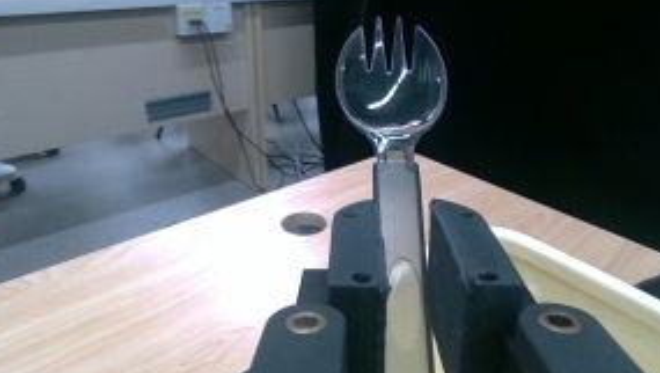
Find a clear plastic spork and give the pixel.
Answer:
(392,86)

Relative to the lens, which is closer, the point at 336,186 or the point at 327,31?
the point at 336,186

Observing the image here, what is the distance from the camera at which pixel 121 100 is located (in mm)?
1480

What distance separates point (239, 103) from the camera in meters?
1.74

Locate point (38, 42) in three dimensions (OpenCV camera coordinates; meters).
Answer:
(-0.726, -0.357, 1.304)

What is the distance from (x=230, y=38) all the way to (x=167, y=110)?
0.990 feet

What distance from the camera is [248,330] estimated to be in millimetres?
407

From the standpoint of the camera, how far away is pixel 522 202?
2.028 feet

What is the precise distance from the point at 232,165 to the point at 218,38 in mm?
531

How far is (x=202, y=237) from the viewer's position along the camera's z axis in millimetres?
530

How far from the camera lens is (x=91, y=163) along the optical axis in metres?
2.08

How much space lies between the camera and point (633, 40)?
37.48 inches

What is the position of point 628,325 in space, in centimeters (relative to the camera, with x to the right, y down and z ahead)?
(13.2, 6.1, 21.2)

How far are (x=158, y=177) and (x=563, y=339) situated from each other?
2.04 m

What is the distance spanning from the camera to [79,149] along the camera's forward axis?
2191 millimetres

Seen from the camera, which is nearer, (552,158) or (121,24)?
(552,158)

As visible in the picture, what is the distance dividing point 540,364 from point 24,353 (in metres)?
0.42

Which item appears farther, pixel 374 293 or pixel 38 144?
pixel 38 144
